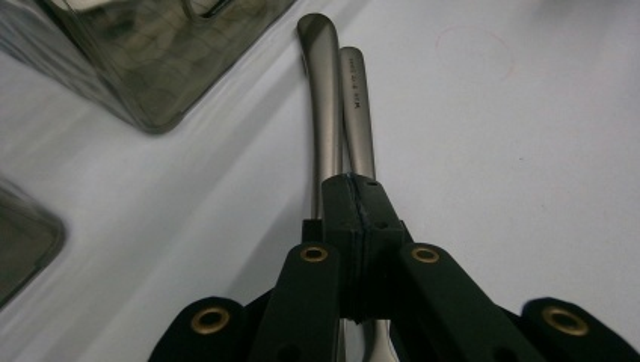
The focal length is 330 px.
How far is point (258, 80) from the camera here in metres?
0.150

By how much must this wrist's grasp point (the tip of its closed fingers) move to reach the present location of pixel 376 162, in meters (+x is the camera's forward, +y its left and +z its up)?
(0.022, -0.014, 0.015)

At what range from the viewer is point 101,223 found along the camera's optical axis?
0.390 ft

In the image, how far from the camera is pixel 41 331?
4.08 inches

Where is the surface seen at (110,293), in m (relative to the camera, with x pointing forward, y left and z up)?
(0.109, 0.070, -0.038)

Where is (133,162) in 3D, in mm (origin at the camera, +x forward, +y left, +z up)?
(129, 74, 8)

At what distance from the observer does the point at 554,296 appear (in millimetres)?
117

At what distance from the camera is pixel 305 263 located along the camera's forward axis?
0.218 ft

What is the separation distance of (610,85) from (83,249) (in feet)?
0.795

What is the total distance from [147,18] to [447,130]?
12.1cm

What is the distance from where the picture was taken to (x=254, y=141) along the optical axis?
136 mm

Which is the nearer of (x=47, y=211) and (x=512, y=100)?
(x=47, y=211)

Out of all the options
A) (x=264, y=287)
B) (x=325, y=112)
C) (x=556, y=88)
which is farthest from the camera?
(x=556, y=88)

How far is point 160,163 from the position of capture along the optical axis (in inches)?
5.12

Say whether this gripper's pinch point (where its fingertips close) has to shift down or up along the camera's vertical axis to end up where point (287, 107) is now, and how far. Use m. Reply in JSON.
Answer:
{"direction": "up", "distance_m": 0.040}

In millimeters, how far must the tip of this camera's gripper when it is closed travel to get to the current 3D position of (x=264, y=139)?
47

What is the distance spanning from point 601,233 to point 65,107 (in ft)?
0.739

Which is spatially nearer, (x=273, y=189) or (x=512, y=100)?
(x=273, y=189)

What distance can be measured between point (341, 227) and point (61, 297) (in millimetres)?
100

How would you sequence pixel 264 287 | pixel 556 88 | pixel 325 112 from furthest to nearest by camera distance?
1. pixel 556 88
2. pixel 325 112
3. pixel 264 287

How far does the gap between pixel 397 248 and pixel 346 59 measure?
106mm

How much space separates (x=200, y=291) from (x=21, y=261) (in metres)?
0.055

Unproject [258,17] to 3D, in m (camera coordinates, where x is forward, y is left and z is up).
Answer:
(0.150, 0.028, 0.075)

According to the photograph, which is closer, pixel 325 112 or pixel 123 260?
pixel 123 260

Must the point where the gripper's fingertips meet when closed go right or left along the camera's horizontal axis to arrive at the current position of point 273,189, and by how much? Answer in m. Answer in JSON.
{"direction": "left", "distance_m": 0.028}

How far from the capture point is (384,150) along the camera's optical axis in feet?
0.452

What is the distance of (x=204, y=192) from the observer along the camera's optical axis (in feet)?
0.414
